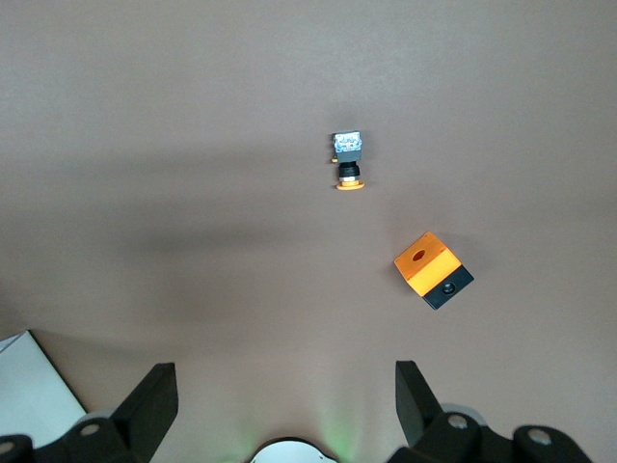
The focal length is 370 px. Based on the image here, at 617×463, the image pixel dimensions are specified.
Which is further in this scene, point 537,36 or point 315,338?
point 315,338

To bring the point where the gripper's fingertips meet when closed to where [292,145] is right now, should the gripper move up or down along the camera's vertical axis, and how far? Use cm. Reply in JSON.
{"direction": "up", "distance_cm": 18.1}

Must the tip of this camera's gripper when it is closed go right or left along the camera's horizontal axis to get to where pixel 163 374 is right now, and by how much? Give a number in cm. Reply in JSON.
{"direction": "left", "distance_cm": 4.5}

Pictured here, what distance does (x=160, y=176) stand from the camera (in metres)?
0.519

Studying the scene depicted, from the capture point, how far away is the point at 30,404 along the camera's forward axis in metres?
0.537

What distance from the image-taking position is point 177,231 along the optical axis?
0.546 meters

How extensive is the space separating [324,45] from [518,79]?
265 millimetres

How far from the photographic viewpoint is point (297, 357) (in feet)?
2.049

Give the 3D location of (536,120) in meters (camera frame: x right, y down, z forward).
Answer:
(0.315, -0.157, 0.516)

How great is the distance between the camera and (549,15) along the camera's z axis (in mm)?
474

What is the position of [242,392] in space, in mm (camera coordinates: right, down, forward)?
(-118, 275, 642)

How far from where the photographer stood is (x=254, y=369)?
0.629m

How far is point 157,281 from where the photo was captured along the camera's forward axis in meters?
0.569

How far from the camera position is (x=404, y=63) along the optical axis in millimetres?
486

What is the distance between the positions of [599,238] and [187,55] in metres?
0.660

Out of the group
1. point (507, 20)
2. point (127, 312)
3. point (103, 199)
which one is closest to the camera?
point (507, 20)

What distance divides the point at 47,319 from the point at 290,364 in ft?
1.286

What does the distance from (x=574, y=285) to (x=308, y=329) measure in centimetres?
43.9

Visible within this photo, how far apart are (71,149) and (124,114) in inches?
3.58

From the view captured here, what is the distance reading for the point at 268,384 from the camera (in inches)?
25.17

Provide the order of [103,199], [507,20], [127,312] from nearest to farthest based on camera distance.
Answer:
[507,20] < [103,199] < [127,312]

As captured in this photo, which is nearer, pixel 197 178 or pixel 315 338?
pixel 197 178

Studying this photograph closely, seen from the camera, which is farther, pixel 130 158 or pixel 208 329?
pixel 208 329

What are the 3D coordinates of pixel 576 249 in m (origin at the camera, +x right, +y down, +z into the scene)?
(0.417, 0.026, 0.581)

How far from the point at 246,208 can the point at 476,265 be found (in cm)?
36.7

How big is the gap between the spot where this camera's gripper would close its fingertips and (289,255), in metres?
0.403

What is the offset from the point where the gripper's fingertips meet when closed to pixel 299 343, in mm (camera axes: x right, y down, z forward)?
(-8, 123, 452)
